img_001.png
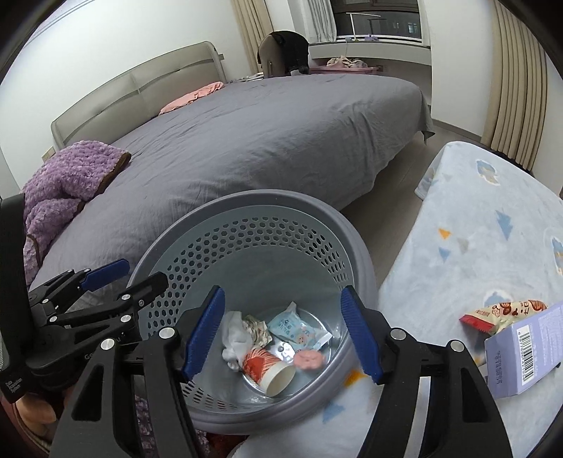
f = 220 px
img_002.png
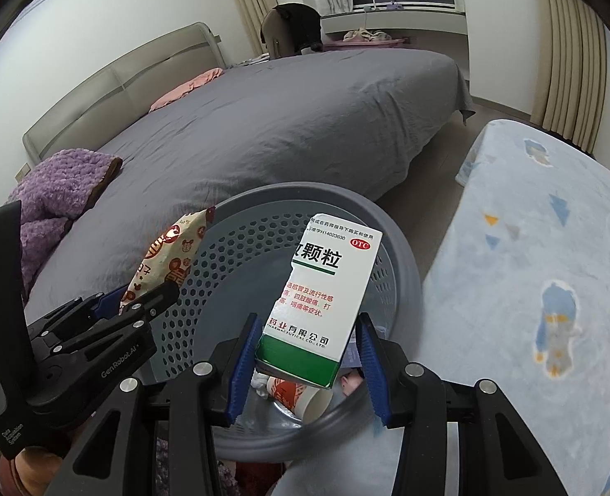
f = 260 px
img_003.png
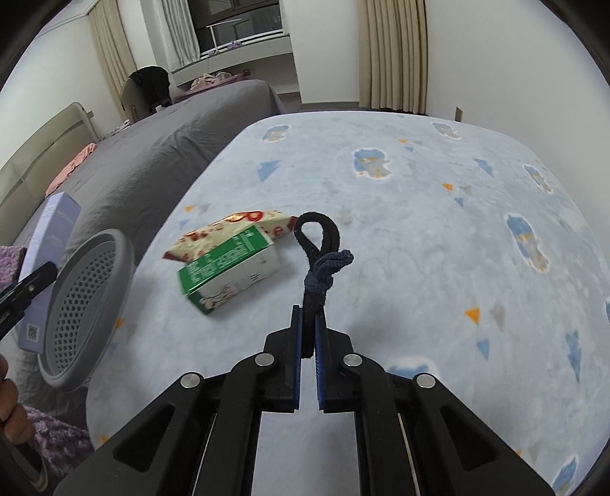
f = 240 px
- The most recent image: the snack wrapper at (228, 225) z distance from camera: 20 centimetres
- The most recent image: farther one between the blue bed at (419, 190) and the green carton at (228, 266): the blue bed
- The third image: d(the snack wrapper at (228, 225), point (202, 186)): 17 centimetres
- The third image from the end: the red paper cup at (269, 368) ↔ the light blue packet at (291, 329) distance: 9 centimetres
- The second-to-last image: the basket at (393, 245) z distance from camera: 18 centimetres
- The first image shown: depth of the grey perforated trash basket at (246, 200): 27 centimetres
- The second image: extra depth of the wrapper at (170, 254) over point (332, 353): 7 centimetres
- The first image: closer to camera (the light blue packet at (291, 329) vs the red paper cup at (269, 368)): the red paper cup
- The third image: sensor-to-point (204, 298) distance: 17 centimetres
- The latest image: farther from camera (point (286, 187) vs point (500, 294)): point (286, 187)
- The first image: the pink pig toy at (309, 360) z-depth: 33 centimetres
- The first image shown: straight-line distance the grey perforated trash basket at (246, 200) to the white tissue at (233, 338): 24 centimetres
